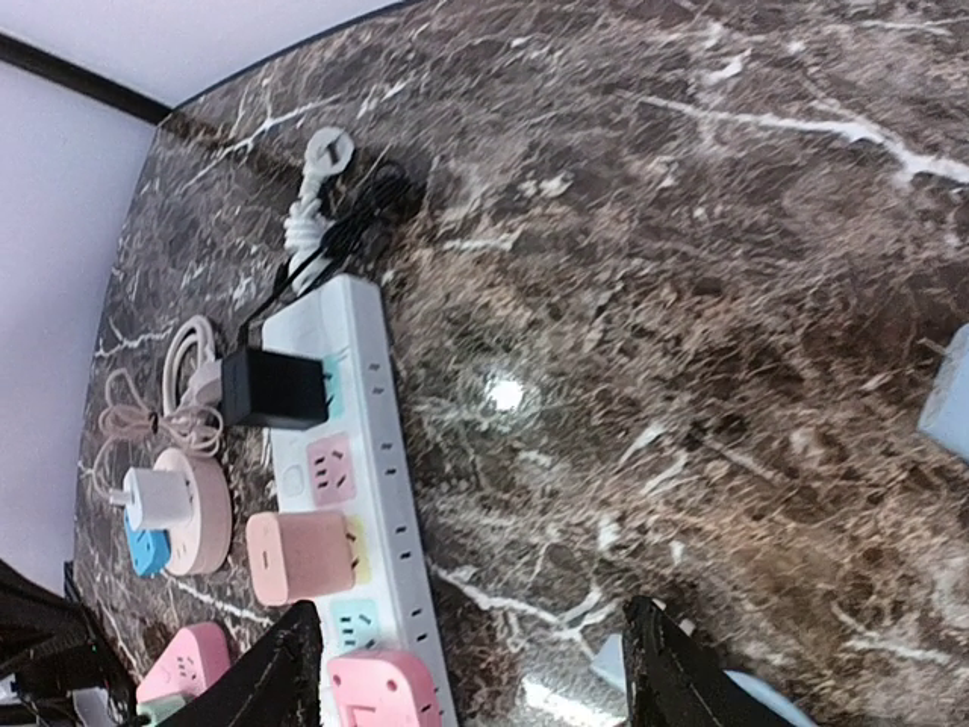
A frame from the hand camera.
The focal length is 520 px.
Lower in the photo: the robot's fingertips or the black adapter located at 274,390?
The robot's fingertips are lower in the photo.
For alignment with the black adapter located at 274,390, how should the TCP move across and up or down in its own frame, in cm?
Move 9.5 centimetres to the left and 2.6 centimetres down.
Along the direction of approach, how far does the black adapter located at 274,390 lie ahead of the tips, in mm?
The black adapter located at 274,390 is 146 millimetres ahead.
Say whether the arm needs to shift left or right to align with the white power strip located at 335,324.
Going by the photo, left.
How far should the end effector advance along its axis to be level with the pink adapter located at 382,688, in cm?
Something like 5.4 centimetres.
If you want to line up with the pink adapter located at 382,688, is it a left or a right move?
That's left.
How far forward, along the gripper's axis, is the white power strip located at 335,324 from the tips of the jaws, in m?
0.187 metres.
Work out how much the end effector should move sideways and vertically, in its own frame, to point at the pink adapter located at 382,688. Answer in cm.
The in-plane displacement from the gripper axis to the pink adapter located at 382,688 amounts to 4.0 centimetres to the left and 12.8 centimetres down.
